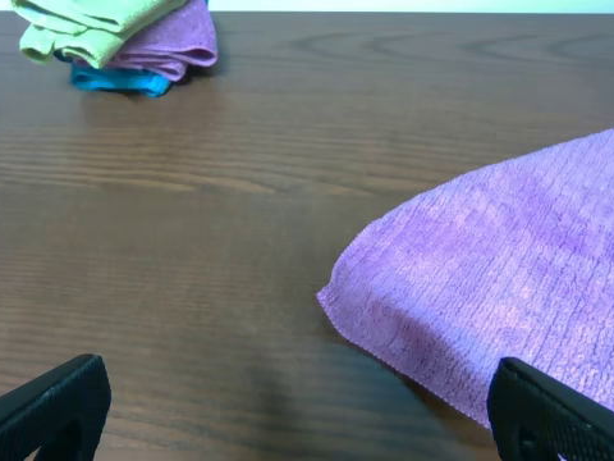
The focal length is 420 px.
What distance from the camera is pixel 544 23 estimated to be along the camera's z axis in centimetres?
52.0

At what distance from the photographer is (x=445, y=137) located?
36.3 cm

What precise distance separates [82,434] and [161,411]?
13.7 centimetres

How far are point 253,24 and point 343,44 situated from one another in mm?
123

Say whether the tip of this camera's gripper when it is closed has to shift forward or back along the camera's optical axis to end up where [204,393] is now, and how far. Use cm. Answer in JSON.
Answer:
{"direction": "forward", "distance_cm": 12.0}

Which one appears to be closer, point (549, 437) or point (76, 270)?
point (549, 437)

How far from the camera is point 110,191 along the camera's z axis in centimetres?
31.8

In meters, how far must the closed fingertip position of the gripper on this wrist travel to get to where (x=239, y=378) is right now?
0.14

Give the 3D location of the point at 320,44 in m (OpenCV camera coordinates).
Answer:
(0.015, -0.217, 0.483)

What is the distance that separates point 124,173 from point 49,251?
8.6 centimetres

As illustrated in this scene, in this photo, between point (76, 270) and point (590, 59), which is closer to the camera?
point (76, 270)

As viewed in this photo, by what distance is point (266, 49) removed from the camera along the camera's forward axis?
47.7 cm

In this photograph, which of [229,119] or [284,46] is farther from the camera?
[284,46]

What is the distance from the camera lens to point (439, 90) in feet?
1.36

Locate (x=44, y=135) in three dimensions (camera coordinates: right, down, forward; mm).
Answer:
(-238, -86, 367)

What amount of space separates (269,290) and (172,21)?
0.28 meters

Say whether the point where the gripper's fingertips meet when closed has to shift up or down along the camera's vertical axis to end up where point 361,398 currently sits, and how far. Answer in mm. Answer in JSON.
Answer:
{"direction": "down", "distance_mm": 53}

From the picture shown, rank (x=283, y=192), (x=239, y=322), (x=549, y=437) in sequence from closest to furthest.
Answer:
(x=549, y=437) → (x=239, y=322) → (x=283, y=192)

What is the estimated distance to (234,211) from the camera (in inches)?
11.94

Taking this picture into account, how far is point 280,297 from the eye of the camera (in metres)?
0.25

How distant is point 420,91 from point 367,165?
130mm

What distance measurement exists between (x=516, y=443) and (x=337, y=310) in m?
0.15

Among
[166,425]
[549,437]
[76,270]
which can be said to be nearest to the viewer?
[549,437]

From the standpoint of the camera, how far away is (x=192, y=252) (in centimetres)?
27.7

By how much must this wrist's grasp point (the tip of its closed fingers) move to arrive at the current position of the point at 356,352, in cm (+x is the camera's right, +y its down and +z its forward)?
(3.1, 3.4, 13.7)

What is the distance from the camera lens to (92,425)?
88mm

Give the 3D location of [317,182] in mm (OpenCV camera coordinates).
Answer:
(8, -37, 324)
